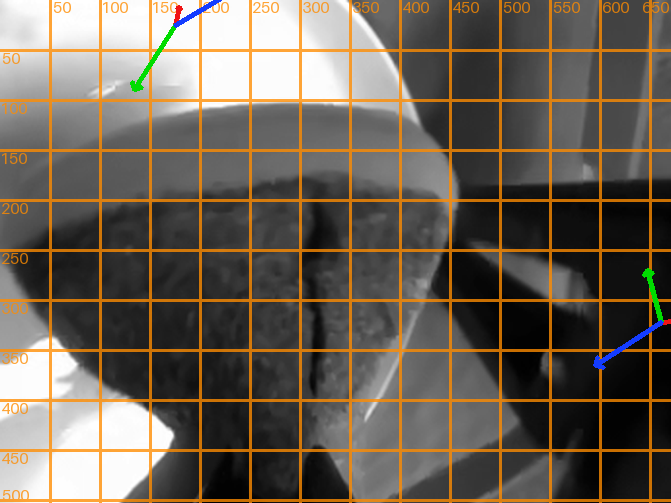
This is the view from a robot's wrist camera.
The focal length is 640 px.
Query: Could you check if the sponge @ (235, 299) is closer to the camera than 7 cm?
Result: no
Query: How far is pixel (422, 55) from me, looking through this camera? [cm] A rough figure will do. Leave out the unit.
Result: 20
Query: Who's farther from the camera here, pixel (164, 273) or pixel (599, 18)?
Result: pixel (599, 18)
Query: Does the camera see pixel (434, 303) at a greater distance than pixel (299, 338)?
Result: yes
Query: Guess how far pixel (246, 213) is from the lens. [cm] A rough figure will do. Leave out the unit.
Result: 9
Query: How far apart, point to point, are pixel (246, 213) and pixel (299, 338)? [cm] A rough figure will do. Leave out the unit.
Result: 2
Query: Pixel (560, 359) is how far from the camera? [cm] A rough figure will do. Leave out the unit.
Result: 16
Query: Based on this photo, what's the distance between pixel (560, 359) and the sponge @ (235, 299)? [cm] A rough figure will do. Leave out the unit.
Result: 10
